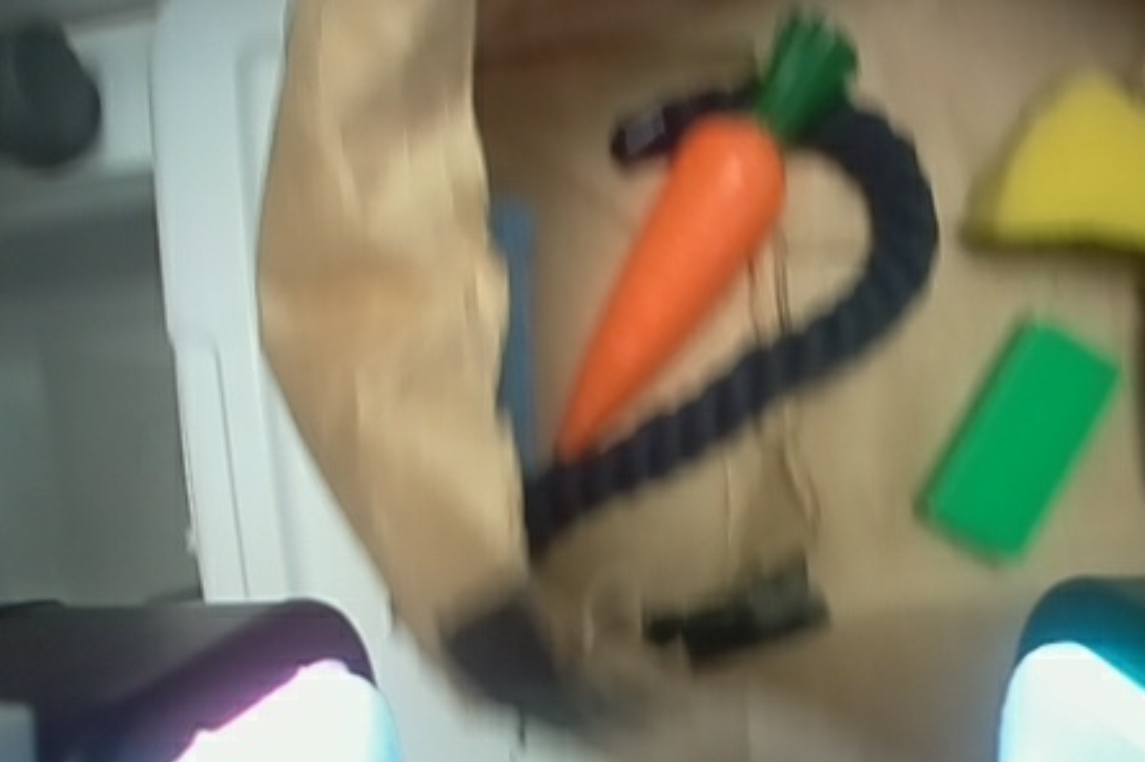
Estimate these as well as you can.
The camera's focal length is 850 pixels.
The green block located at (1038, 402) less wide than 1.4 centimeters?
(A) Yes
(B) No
(B) No
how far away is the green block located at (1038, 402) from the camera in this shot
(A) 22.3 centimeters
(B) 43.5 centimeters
(A) 22.3 centimeters
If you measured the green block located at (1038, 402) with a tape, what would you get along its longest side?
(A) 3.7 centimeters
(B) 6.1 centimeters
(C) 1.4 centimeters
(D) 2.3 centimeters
(B) 6.1 centimeters
